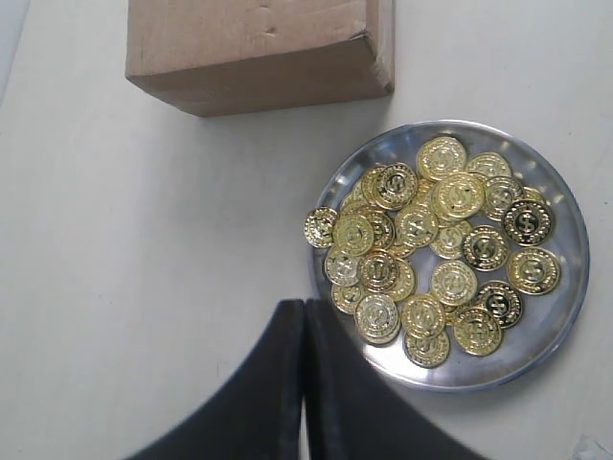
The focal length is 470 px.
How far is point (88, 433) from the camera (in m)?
0.475
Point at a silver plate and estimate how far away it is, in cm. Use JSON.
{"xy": [550, 315], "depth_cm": 33.0}
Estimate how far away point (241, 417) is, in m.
0.068
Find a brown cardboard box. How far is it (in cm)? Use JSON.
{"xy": [209, 57], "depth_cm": 34.1}
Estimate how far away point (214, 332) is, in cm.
43.4
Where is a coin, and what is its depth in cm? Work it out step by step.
Position in the image: (533, 268)
Edges: (533, 247), (533, 294)
Apparent size = 294 - 247 = 47 px
True size: about 3.3 cm
Depth = focal length * true size / apparent size = 470 * 3.3 / 47 = 33.0 cm
